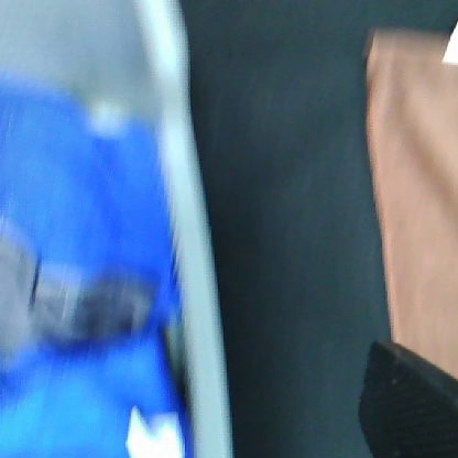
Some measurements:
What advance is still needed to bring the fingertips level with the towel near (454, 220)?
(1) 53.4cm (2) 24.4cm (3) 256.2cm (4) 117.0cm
(2) 24.4cm
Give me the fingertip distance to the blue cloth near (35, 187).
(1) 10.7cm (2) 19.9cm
(2) 19.9cm
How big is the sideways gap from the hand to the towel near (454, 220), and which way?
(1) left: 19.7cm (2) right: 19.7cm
(2) right: 19.7cm
